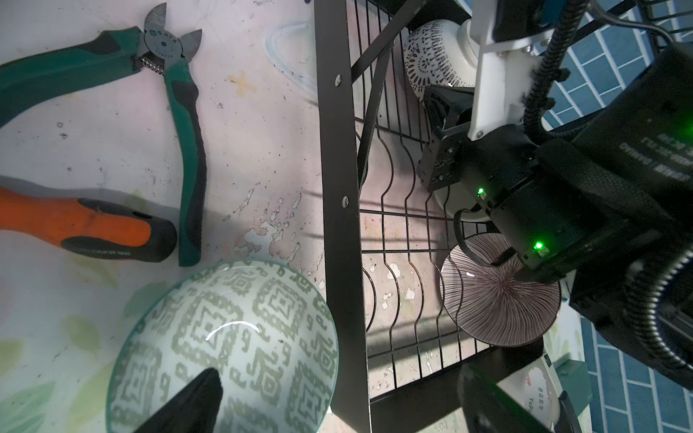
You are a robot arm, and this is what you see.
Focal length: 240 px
How far left/right must the TCP travel to sit in line with the brown-striped bowl located at [498, 300]? Roughly is fine.
=> 200 mm to the right
Camera-to-brown-striped bowl located at [498, 300] range? Roughly is fine.
=> roughly 297 mm
